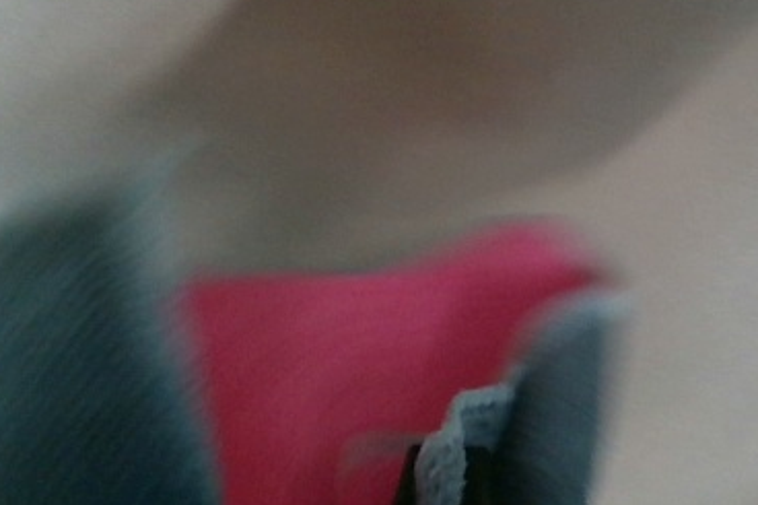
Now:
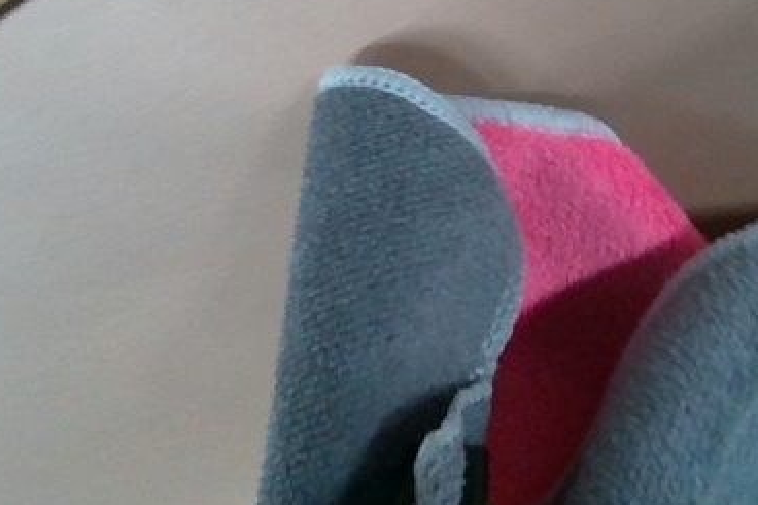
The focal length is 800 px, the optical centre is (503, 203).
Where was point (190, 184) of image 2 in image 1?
out of view
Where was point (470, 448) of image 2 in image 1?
on the gripper
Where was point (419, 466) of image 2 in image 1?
on the gripper
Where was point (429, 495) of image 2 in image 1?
on the gripper
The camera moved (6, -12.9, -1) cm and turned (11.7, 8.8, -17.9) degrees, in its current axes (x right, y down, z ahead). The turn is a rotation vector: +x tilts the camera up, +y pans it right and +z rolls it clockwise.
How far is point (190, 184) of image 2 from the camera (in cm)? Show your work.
Same point in image 1: out of view, so can't triangulate
Depth ≈ 20.1 cm
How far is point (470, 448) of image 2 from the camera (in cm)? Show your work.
Same point in image 1: it moves with the camera, so can't triangulate
Depth ≈ 15.7 cm
